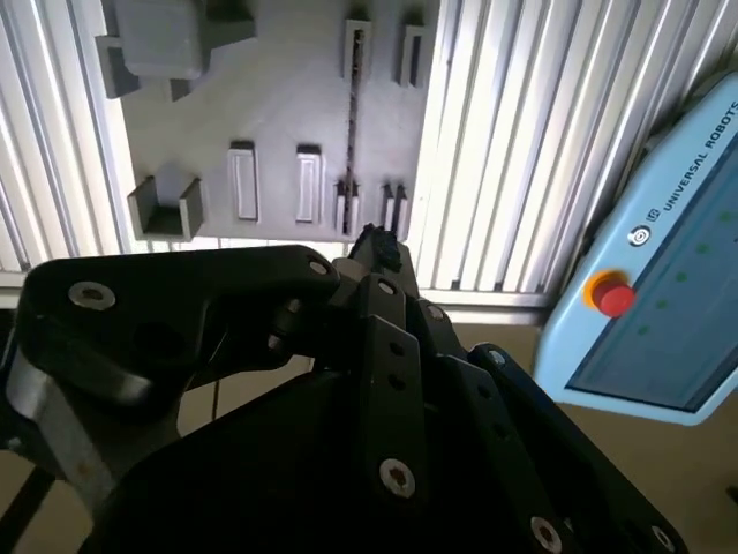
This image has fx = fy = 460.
Depth to the surface at (x=712, y=75), please. Measure in cm.
Answer: approx. 32.8 cm
Tell me the distance between the camera and the surface at (x=706, y=252). Measure in cm.
Answer: approx. 36.7 cm
As seen in the photo, which lies farther from the camera: the pale blue teach pendant seen at (x=659, y=312) or the grey tray seen at (x=276, y=103)?
Answer: the pale blue teach pendant
What depth would a depth sensor at the camera report for the surface at (x=684, y=165), in cm?
Answer: approx. 32.2 cm
Taking depth into account, what's the distance between the pale blue teach pendant seen at (x=659, y=312) and the grey tray seen at (x=276, y=103), in cm?
Answer: approx. 35.9 cm
Which one is more in the foreground, the surface at (x=134, y=100) or the surface at (x=313, y=242)?
Answer: the surface at (x=134, y=100)
Tell me how far into the scene the surface at (x=409, y=107) sits, measured from the camera. Measure in cm.
Answer: approx. 31.8 cm
distance camera the surface at (x=107, y=455)
Measure in cm.
Answer: approx. 6.4 cm
